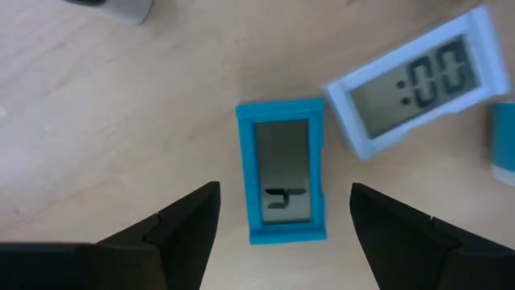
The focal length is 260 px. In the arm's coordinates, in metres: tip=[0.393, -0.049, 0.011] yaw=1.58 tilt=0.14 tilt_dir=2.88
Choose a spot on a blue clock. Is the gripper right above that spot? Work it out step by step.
Blue clock: at (282, 170)
Spot straight below the gripper: (281, 185)
Error right in the picture ≈ 0.000 m
Error up in the picture ≈ 0.007 m
Picture right, in the arm's axes = (cos(yaw), sin(yaw)) = (cos(1.58), sin(1.58)) = (-0.009, 1.000)
Picture up, in the arm's axes = (-sin(yaw), cos(yaw)) = (-1.000, -0.009)
Move = error right * picture right + error up * picture up = 0.000 * (-0.009, 1.000) + 0.007 * (-1.000, -0.009) = (-0.007, 0.000) m
Target = tip + move = (0.393, -0.049) + (-0.007, 0.000) = (0.386, -0.049) m
Length of the move = sqrt((-0.007)^2 + 0.000^2) = 0.007 m
Lined up (within 0.02 m)? 0.007 < 0.02, so yes
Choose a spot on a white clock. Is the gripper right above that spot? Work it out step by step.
White clock: at (418, 84)
Spot straight below the gripper: (281, 185)
Error right in the picture ≈ 0.056 m
Error up in the picture ≈ 0.044 m
Picture right, in the arm's axes = (cos(yaw), sin(yaw)) = (cos(1.58), sin(1.58)) = (-0.009, 1.000)
Picture up, in the arm's axes = (-sin(yaw), cos(yaw)) = (-1.000, -0.009)
Move = error right * picture right + error up * picture up = 0.056 * (-0.009, 1.000) + 0.044 * (-1.000, -0.009) = (-0.045, 0.056) m
Target = tip + move = (0.393, -0.049) + (-0.045, 0.056) = (0.348, 0.007) m
Length of the move = sqrt((-0.045)^2 + 0.056^2) = 0.072 m
Lined up (within 0.02 m)? 0.072 >= 0.02, so no
